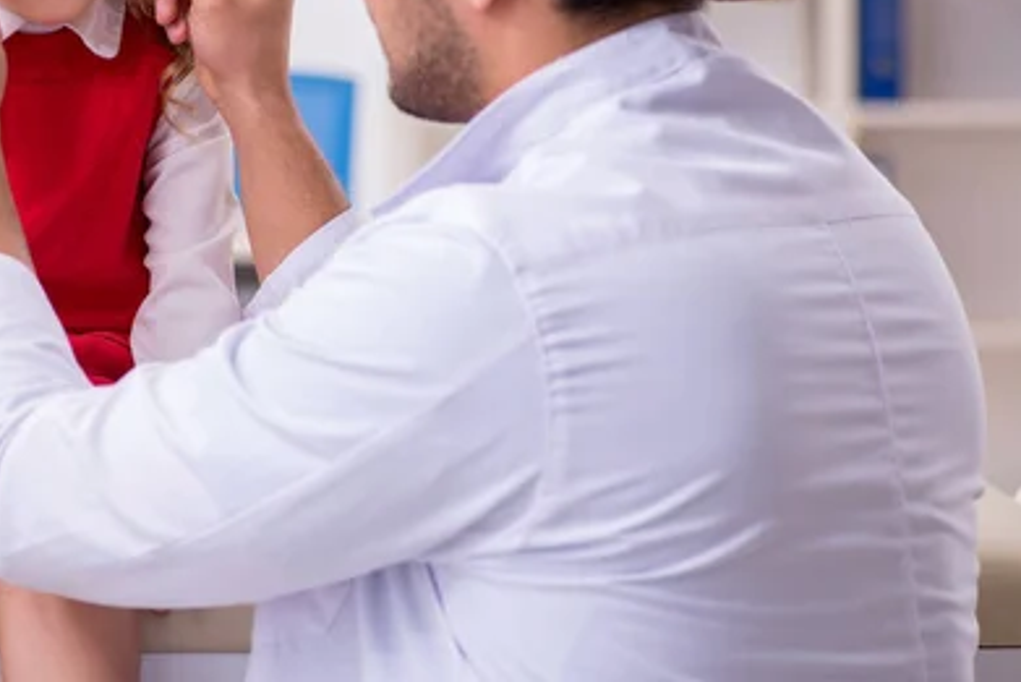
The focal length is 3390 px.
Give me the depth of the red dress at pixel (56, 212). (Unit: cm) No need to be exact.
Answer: 272 centimetres
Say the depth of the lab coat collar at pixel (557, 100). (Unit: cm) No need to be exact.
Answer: 226 centimetres
